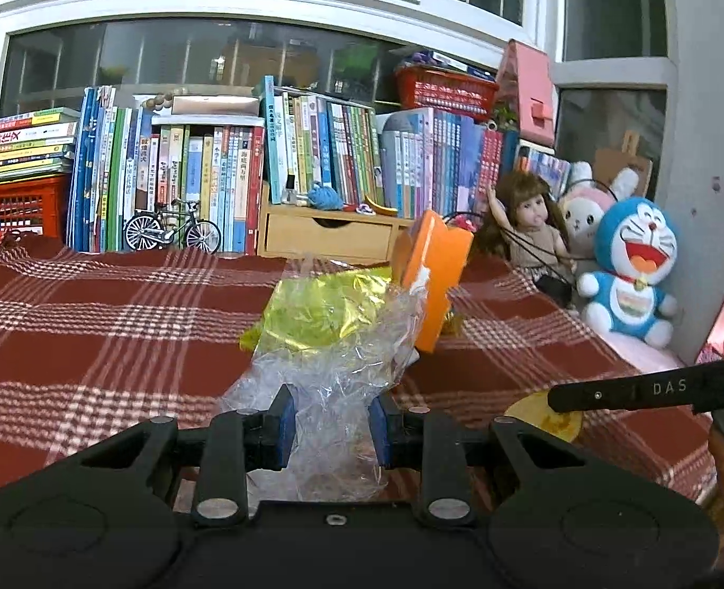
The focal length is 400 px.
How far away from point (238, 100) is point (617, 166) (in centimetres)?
78.8

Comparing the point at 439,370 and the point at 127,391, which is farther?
the point at 439,370

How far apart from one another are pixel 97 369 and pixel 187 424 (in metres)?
0.109

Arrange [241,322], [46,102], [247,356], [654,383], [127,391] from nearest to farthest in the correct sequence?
[654,383] → [127,391] → [247,356] → [241,322] → [46,102]

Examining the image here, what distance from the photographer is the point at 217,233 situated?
2.229 ft

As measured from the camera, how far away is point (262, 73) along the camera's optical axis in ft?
2.756

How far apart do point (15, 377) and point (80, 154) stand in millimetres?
469

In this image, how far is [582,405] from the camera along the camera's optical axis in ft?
0.710

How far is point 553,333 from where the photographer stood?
52.3cm

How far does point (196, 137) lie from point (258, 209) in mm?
181

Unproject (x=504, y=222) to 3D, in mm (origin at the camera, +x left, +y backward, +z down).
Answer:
(-275, -721, -138)

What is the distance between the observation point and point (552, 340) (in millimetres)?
499

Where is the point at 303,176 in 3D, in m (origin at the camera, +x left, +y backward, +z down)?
(0.111, -0.732, -0.227)

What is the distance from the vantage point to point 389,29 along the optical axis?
2.543 ft

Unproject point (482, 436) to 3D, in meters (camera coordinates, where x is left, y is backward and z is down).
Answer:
(-0.031, -0.094, 0.036)

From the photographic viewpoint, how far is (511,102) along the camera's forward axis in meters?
0.792

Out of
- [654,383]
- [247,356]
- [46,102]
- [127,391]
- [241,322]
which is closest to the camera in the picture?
[654,383]

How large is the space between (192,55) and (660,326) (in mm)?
1156

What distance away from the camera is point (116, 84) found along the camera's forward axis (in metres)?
0.736

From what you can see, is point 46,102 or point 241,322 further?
point 46,102

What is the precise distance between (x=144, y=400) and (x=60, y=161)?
1.688 feet

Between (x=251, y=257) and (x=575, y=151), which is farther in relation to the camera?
(x=575, y=151)

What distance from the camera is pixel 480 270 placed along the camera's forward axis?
74.2 centimetres
